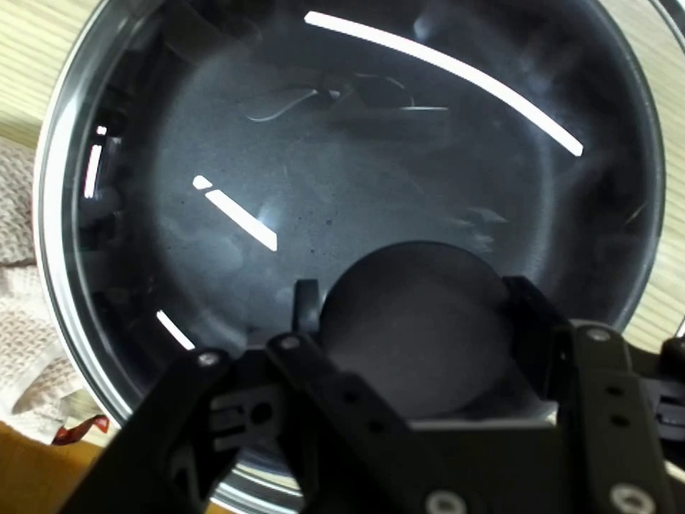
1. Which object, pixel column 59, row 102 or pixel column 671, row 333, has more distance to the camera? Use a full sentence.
Between pixel column 59, row 102 and pixel column 671, row 333, the greater distance from the camera belongs to pixel column 671, row 333.
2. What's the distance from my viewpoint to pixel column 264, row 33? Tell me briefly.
Pixel column 264, row 33 sits 254 millimetres from the camera.
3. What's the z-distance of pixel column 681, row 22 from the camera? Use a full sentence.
The estimated depth of pixel column 681, row 22 from the camera is 195 millimetres.
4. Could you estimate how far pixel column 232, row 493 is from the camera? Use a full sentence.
In camera coordinates, pixel column 232, row 493 has a depth of 210 millimetres.
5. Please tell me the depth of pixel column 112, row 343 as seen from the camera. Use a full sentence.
The distance between the lens and pixel column 112, row 343 is 227 millimetres.
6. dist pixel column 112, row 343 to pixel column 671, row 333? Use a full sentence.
The vector from pixel column 112, row 343 to pixel column 671, row 333 has a length of 341 millimetres.
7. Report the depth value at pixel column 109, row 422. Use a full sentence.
By my estimate, pixel column 109, row 422 is 330 millimetres from the camera.
